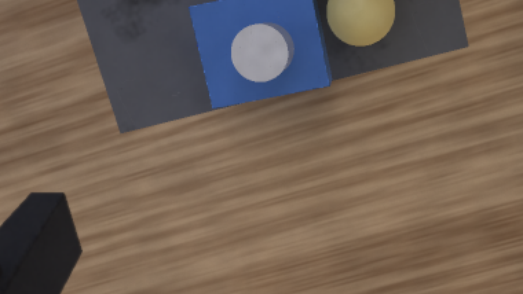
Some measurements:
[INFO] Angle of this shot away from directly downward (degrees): 16
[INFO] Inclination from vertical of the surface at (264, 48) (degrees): 90
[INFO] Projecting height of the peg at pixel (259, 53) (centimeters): 3.6
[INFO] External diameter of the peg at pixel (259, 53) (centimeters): 3.5
